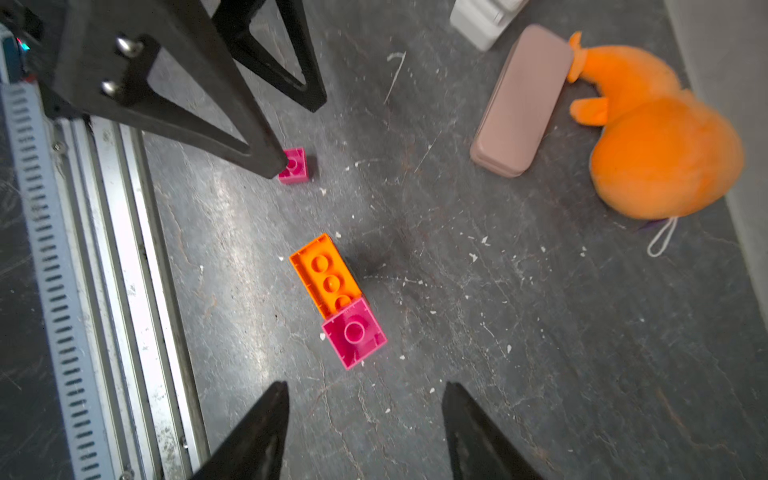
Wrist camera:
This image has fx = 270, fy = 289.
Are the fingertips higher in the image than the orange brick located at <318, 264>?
no

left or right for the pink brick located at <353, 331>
left

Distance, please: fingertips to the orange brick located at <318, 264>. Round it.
~11 centimeters

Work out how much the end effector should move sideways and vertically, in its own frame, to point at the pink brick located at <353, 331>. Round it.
1 centimeter left, then 4 centimeters down

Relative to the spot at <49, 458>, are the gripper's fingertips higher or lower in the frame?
higher

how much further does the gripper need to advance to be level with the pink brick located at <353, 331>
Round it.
~7 centimeters

